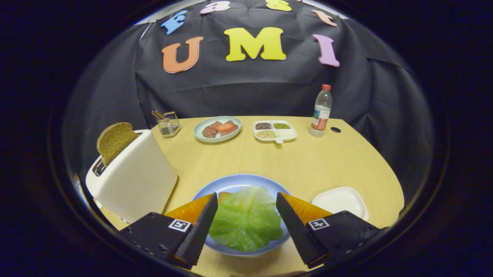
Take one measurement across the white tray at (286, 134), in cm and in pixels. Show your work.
Physical span ~ 16.7 cm
Edges: (253, 131), (295, 131)
Span in the image = 295 - 253 = 42 px
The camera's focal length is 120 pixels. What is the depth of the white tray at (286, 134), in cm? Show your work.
Depth = focal length * physical span / span in the image = 120 * 16.7 / 42 = 47.7 cm
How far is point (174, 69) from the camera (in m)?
0.561
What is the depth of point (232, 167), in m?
0.329
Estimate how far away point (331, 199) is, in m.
0.199
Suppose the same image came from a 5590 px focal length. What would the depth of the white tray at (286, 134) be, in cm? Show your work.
Depth = focal length * physical span / span in the image = 5590 * 16.7 / 42 = 2222.7 cm
